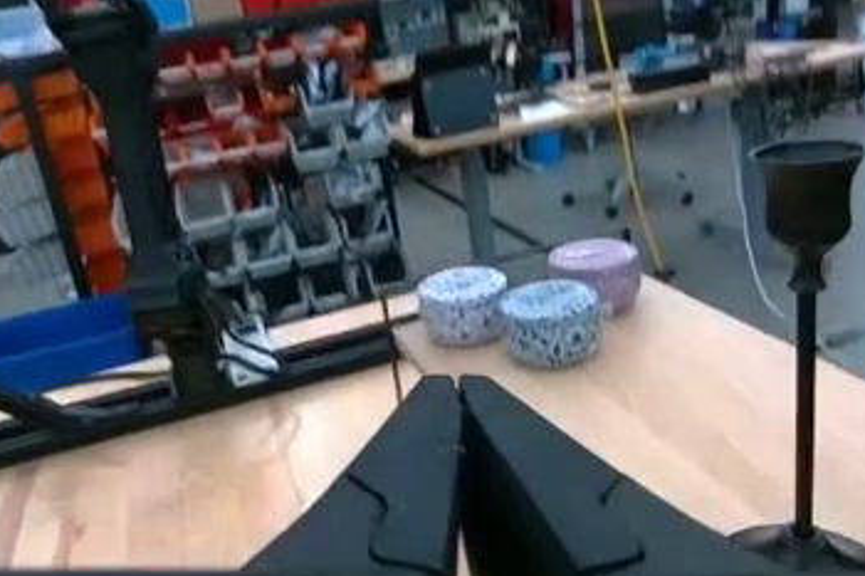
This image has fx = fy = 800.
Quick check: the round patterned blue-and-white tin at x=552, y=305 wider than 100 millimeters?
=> no
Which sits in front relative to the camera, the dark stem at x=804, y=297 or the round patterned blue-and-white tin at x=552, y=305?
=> That would be the dark stem.
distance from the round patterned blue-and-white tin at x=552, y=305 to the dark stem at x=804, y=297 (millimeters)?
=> I get 238 millimeters.
